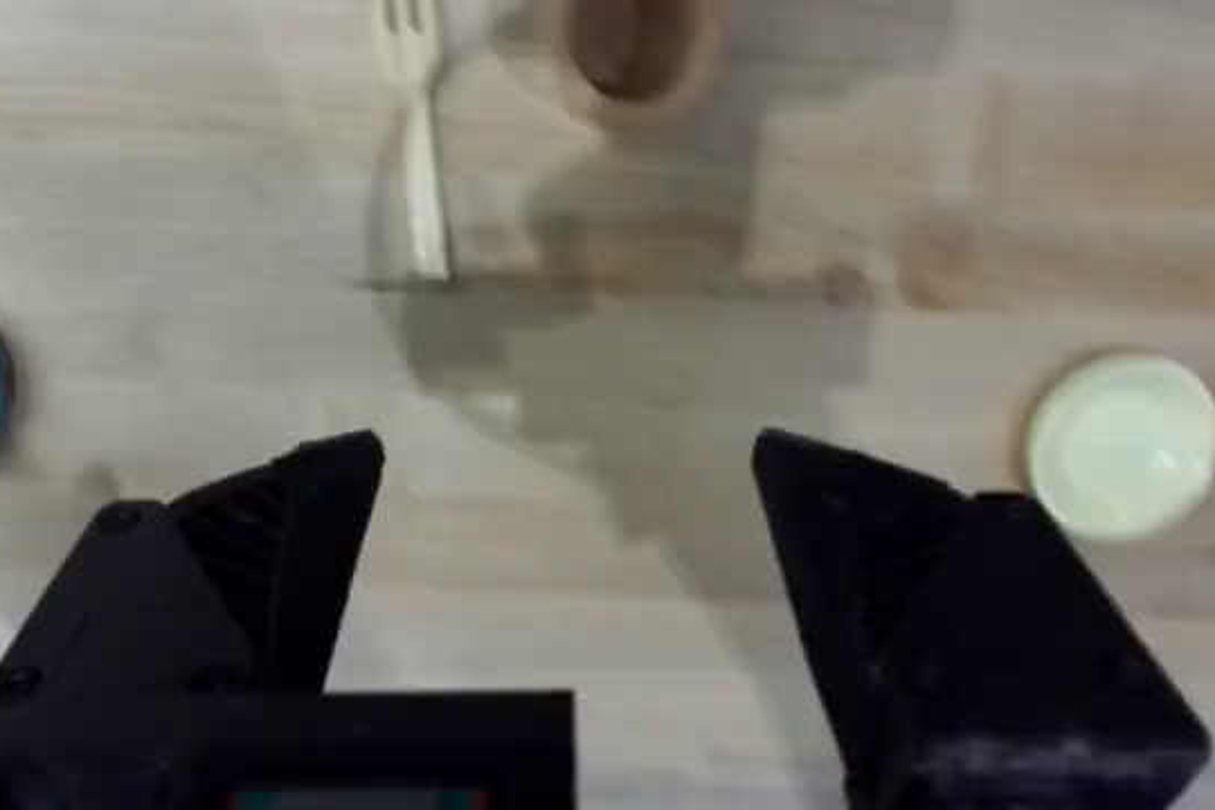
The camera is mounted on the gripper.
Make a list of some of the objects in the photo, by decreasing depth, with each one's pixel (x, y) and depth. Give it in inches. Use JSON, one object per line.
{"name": "beige fork", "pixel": [408, 32], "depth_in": 12.3}
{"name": "brown cup", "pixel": [619, 61], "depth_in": 10.8}

